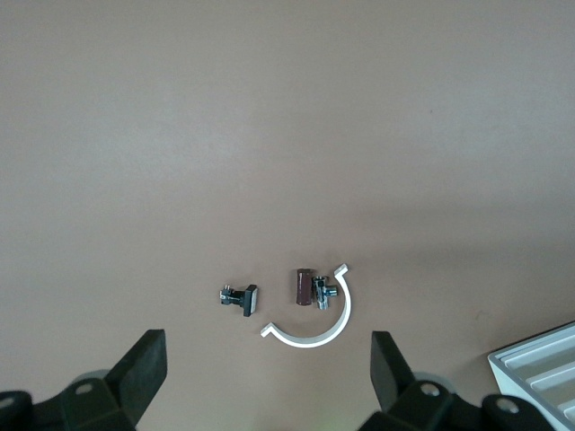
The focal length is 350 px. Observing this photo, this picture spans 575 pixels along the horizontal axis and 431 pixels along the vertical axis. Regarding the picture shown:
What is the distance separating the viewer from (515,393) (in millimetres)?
588

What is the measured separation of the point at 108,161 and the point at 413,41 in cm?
56.3

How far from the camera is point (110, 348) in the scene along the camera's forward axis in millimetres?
660

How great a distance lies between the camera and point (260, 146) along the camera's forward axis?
23.81 inches

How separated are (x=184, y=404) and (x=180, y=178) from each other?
0.44 metres

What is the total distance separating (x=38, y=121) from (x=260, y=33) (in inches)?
16.31

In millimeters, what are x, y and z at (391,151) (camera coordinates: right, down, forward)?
(175, -118, 604)

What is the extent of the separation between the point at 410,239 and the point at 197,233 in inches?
15.09

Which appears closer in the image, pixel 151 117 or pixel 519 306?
pixel 151 117

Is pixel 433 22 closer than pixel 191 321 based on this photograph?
Yes

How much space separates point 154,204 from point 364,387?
1.718ft

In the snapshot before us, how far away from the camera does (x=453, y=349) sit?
0.66 metres

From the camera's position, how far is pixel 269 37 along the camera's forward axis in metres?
0.58

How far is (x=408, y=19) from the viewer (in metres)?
0.57

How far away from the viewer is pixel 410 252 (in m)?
0.63

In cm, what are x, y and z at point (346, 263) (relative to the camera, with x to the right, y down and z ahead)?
(10.2, 8.0, 63.3)

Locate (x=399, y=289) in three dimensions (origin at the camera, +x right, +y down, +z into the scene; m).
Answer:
(0.200, 0.129, 0.638)

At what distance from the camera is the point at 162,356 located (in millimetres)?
149

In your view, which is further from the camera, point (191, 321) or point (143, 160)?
point (191, 321)

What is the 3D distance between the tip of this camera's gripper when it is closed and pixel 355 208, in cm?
47.8

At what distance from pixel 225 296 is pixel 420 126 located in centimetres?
45.4

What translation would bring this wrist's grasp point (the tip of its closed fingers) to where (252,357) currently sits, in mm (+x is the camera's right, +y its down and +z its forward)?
(-63, 201, 496)

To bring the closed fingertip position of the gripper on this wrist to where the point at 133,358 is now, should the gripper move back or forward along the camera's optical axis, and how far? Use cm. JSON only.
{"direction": "back", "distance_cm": 3.9}

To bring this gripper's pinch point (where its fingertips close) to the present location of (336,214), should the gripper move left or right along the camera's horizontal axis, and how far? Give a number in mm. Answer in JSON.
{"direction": "right", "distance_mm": 92}

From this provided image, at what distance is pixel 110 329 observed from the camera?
65.5 centimetres
